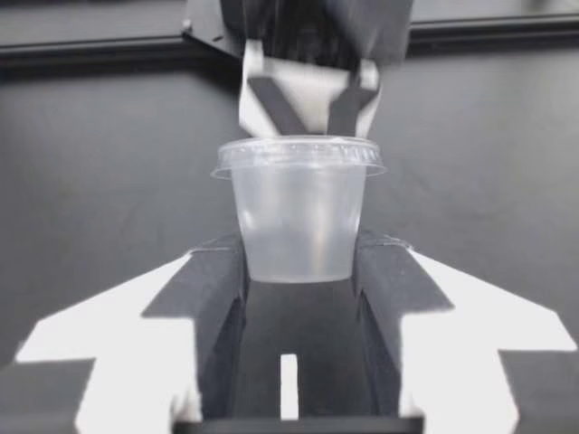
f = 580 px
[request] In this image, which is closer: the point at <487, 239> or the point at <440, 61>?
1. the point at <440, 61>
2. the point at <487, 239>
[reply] 2. the point at <487, 239>
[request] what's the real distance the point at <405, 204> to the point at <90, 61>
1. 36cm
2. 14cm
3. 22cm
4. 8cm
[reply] 1. 36cm
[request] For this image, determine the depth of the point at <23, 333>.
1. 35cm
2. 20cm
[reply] 1. 35cm
